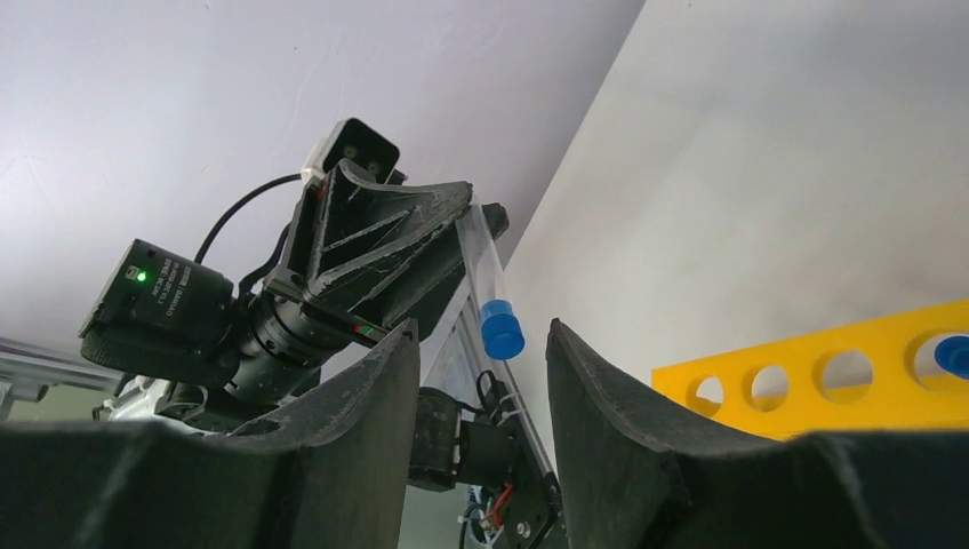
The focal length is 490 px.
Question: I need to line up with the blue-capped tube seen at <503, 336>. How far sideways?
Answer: Just about 0.6 centimetres right.

